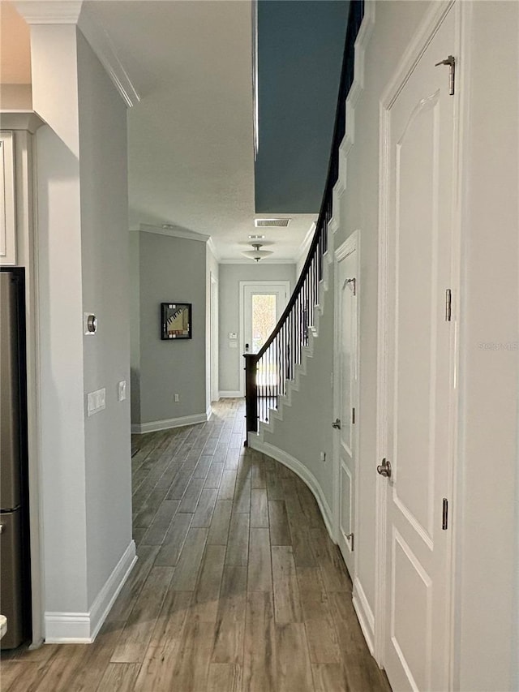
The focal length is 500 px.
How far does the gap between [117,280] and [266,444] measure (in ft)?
11.7

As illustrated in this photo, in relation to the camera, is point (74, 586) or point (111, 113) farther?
point (111, 113)

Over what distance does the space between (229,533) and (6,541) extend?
1734 millimetres

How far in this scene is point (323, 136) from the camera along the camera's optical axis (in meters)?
5.71

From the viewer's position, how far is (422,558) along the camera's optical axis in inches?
65.2

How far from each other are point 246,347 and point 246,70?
800 cm

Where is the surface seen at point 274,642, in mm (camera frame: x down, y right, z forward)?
(1435, 73, 2418)

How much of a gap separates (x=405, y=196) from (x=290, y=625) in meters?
2.13

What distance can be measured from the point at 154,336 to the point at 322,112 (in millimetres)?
3742

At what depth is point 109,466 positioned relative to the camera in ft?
9.22

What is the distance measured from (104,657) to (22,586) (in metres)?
0.51

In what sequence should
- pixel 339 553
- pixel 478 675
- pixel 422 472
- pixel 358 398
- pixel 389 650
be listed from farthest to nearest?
pixel 339 553
pixel 358 398
pixel 389 650
pixel 422 472
pixel 478 675

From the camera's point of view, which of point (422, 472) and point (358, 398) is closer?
point (422, 472)

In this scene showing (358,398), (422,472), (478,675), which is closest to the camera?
(478,675)

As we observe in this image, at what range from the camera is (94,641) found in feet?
7.98

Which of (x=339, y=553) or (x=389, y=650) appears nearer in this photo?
(x=389, y=650)

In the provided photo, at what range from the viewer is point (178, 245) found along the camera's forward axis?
7543mm

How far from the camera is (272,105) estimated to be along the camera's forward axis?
5473 mm

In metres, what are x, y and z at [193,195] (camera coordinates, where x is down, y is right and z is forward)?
(-1.65, -0.73, 5.49)

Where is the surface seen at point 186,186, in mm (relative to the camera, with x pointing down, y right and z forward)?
(-1638, -756, 5152)

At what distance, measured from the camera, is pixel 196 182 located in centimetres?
496

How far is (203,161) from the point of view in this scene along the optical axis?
14.3 ft

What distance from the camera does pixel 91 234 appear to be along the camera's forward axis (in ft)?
8.28
